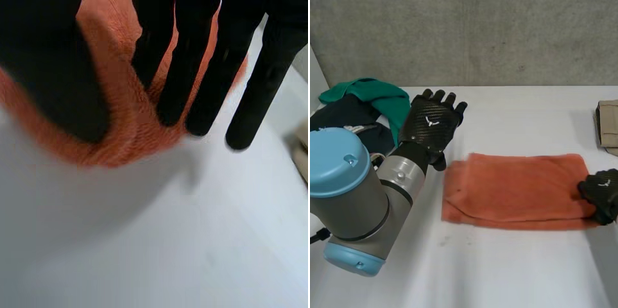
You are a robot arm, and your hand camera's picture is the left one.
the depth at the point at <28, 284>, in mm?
around 92 mm

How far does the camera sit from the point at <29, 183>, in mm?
around 110 mm

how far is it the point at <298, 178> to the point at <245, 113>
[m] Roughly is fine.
around 0.19 m

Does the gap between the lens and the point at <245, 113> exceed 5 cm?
yes

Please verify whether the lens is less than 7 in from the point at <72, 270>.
yes

